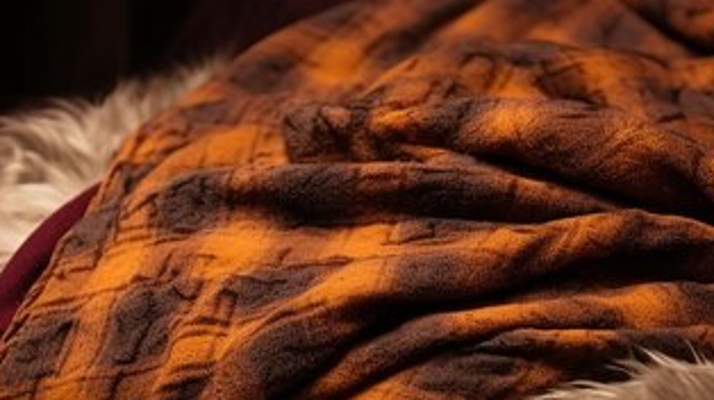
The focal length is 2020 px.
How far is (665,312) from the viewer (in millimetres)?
1462

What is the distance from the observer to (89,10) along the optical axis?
2.49m

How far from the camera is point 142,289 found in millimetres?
1560

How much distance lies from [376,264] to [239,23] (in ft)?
3.06

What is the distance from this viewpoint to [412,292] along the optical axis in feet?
4.71

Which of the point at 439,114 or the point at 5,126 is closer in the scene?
the point at 439,114

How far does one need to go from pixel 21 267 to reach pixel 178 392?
1.00 feet

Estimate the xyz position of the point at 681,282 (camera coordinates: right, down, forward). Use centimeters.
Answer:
(24, 6, 150)

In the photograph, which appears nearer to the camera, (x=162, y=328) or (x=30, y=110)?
(x=162, y=328)

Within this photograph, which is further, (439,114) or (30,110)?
(30,110)

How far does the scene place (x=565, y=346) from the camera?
4.59 ft

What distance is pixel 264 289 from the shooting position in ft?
4.97

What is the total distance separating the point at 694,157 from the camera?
1.56m

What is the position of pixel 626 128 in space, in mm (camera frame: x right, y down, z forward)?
(208, -55, 1565)

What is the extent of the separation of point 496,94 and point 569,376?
0.50 metres

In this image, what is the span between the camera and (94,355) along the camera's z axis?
1.52m

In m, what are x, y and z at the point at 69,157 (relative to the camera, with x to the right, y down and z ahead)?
(-0.28, -0.04, 2.00)

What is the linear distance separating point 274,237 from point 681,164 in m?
0.32

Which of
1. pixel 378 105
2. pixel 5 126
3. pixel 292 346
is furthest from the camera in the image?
pixel 5 126

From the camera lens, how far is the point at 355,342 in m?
1.44

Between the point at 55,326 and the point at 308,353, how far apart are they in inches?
10.0

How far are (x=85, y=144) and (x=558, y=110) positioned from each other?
61cm

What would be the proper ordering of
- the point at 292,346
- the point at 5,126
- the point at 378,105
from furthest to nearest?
the point at 5,126
the point at 378,105
the point at 292,346
